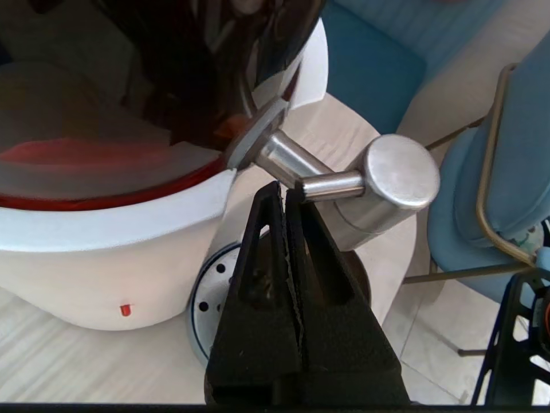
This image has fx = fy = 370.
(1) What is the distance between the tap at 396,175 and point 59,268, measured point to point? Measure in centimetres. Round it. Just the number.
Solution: 11
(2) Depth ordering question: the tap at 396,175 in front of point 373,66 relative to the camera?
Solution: yes
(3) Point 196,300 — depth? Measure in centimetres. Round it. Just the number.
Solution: 30
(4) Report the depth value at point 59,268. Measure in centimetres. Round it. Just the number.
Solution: 12
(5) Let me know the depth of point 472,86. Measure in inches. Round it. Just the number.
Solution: 43
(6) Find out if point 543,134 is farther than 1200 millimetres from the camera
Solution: no
